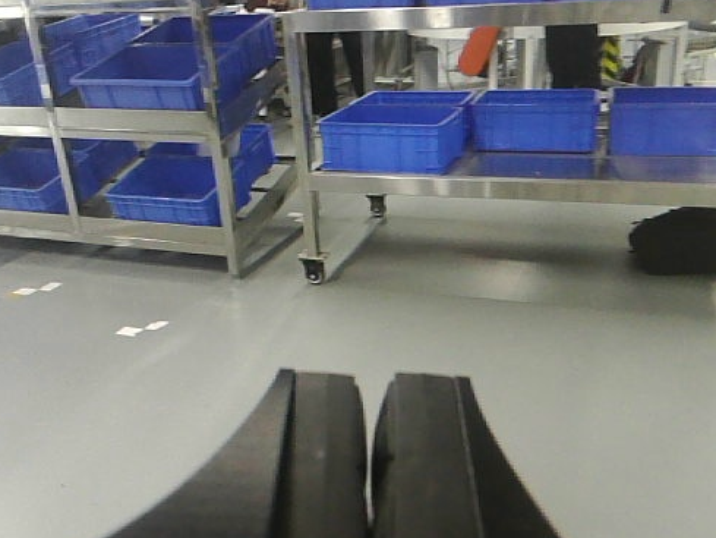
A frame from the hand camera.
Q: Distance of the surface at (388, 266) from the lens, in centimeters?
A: The depth is 244.4 centimeters.
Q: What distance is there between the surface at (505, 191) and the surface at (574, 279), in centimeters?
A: approx 42.2 centimeters
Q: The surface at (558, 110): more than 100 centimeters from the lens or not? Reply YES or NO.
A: YES.
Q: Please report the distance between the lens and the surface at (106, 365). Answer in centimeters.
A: Maybe 193.8 centimeters.
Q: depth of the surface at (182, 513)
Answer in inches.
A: About 3.1 inches from the camera.
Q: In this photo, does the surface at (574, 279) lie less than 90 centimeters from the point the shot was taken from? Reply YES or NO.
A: NO.
